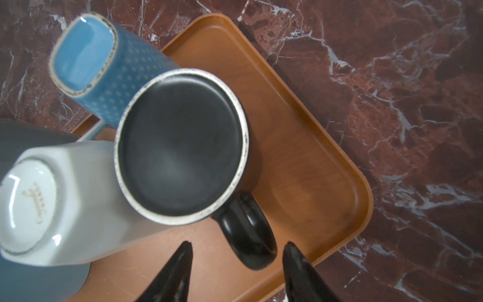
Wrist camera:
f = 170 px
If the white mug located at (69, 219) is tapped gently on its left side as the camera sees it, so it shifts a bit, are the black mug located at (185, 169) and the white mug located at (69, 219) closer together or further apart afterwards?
closer together
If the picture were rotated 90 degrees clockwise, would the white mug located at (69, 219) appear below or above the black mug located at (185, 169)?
above
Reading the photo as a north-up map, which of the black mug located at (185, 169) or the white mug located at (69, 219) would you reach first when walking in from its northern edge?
the black mug
